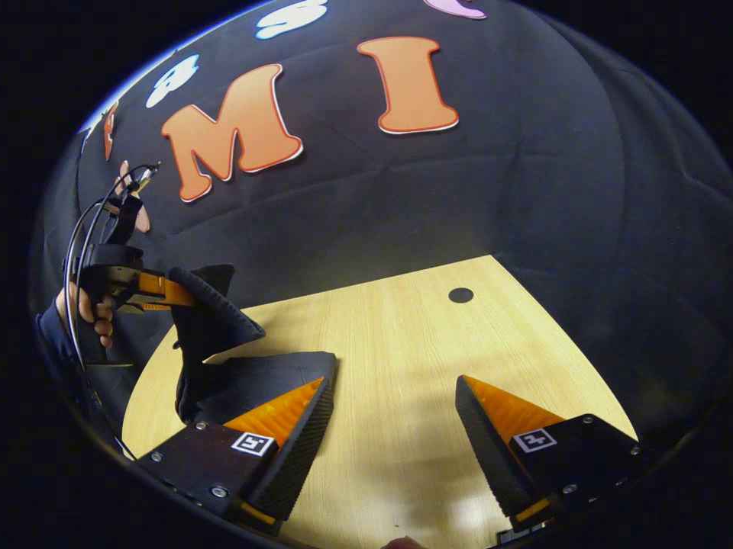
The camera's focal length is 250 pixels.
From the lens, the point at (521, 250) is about 56.6 cm away.
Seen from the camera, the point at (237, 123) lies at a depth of 36.6 cm.
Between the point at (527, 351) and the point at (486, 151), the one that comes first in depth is the point at (527, 351).
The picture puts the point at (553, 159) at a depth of 39.2 cm.
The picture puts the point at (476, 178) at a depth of 46.2 cm.
